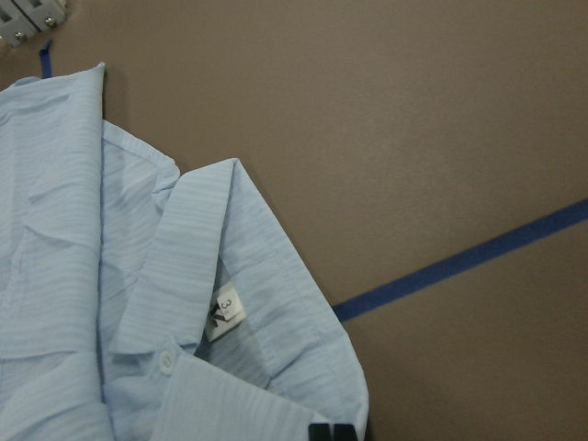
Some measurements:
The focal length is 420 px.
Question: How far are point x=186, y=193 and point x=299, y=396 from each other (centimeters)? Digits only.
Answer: 13.6

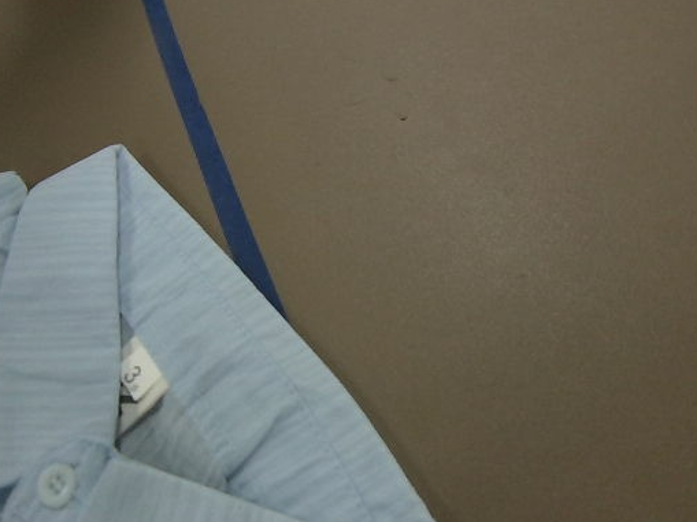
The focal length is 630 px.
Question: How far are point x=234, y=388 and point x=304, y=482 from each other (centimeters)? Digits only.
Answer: 3.6

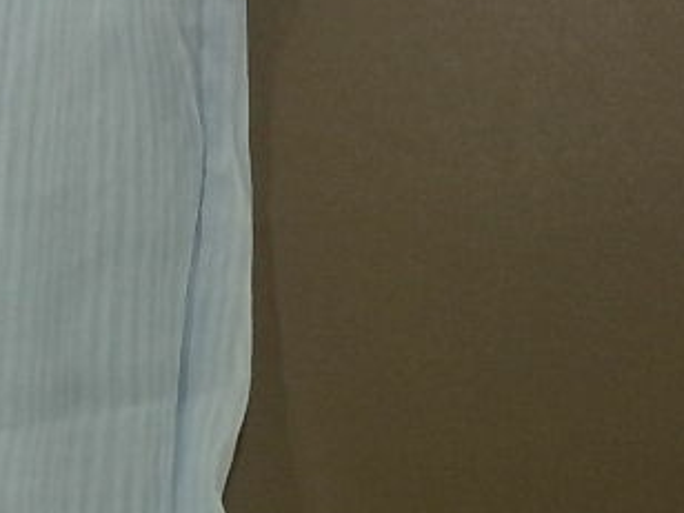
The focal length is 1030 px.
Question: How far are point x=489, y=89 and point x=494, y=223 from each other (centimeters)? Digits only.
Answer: 3.9

